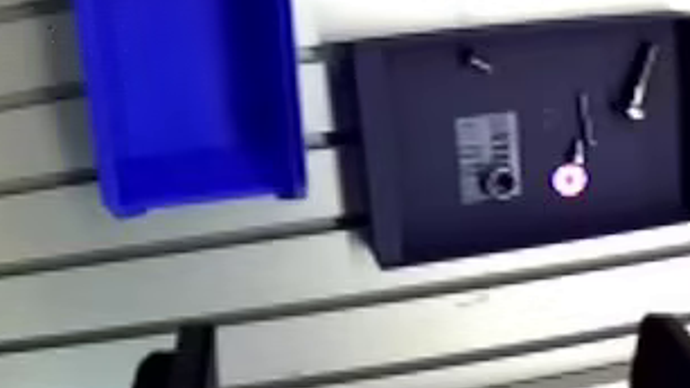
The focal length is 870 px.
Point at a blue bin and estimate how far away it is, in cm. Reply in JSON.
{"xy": [181, 34], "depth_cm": 46.5}
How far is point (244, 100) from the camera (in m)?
0.48
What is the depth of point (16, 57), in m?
0.47
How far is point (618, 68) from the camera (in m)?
0.48
